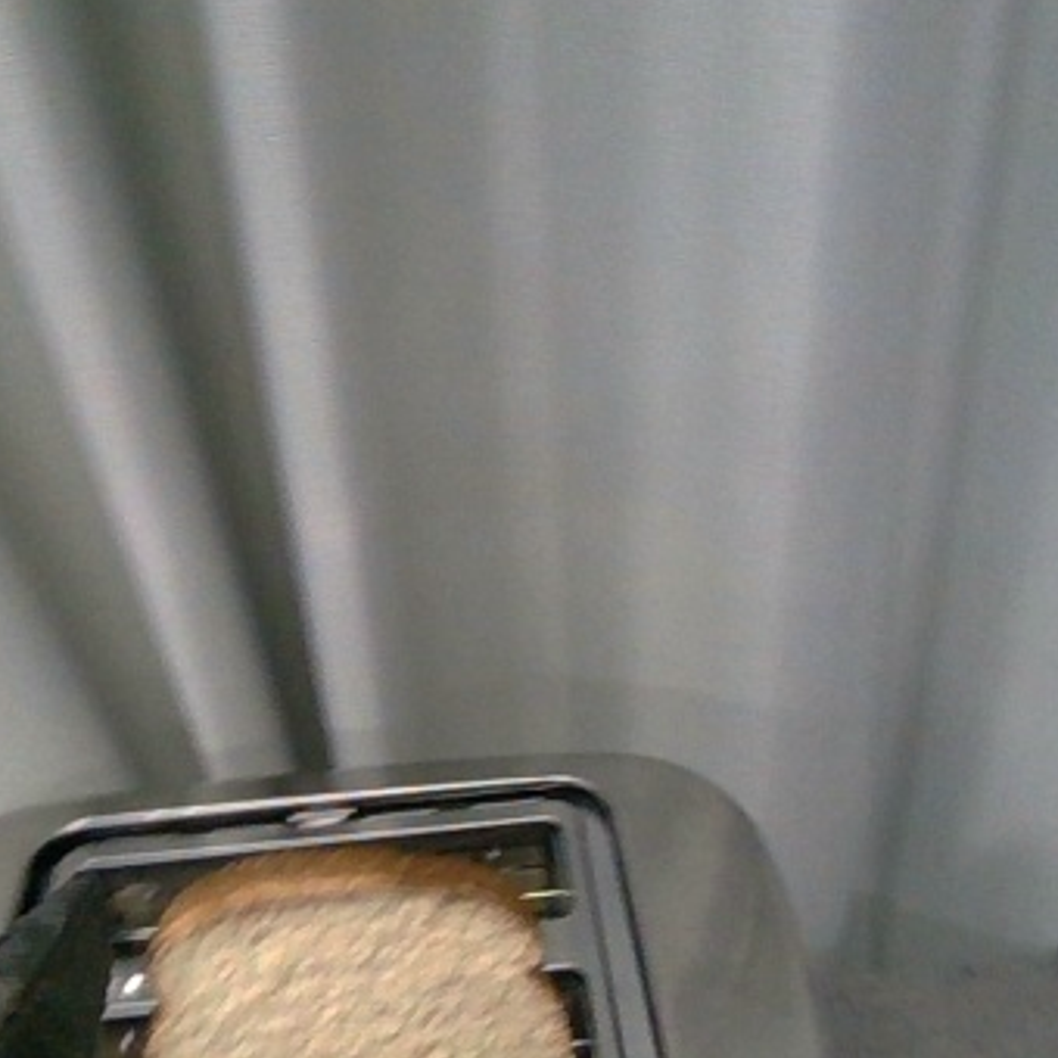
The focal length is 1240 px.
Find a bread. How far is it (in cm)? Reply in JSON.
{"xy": [365, 1000], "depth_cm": 31.3}
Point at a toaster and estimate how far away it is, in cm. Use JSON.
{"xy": [714, 1019], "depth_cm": 30.5}
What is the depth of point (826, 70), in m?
0.311
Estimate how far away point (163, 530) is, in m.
0.386
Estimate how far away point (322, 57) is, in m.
0.322
